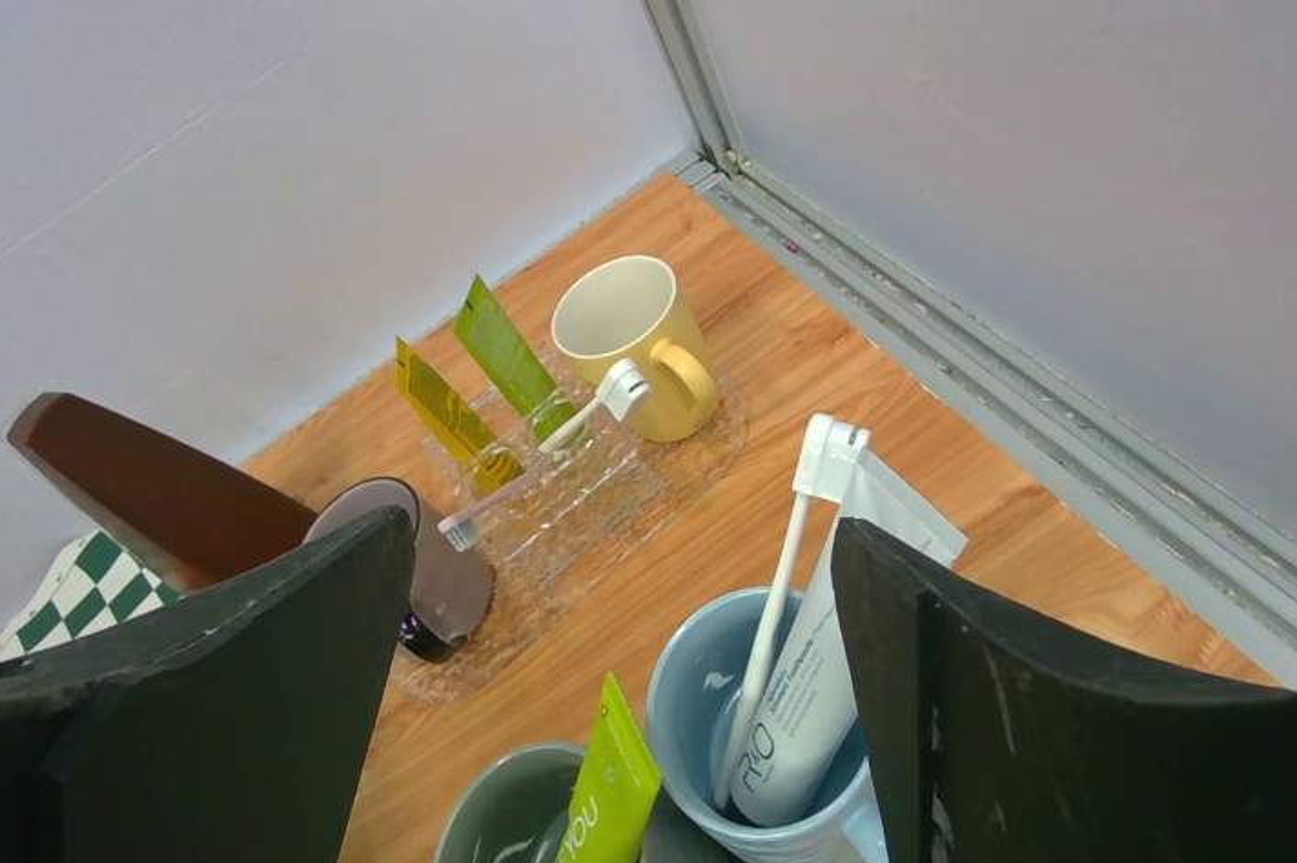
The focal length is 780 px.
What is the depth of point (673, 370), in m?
0.421
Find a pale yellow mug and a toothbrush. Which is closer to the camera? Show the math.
Pale yellow mug: pixel (622, 317), depth ≈ 49.2 cm
Toothbrush: pixel (831, 441), depth ≈ 26.5 cm
Compare the depths: 26.5 < 49.2
Closer: toothbrush
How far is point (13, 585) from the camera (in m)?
0.705
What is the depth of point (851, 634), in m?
0.133
